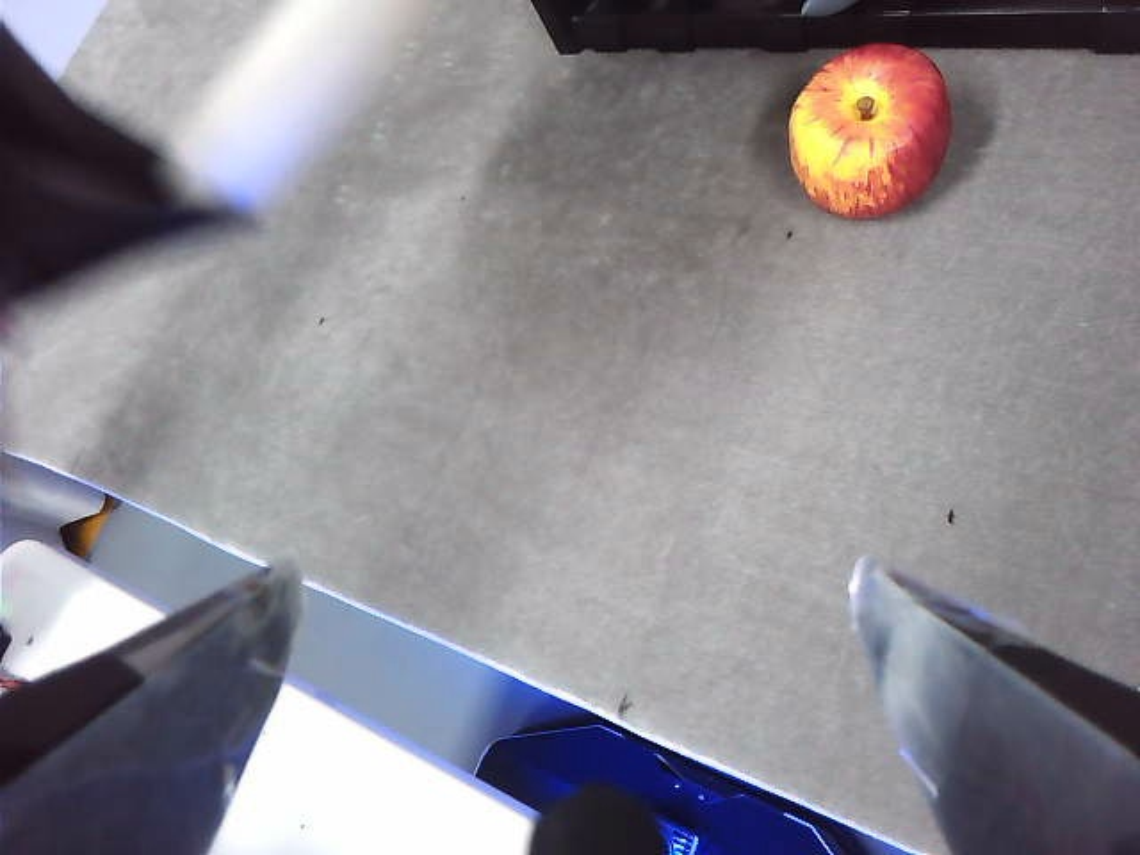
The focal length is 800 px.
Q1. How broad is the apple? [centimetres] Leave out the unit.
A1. 6.9

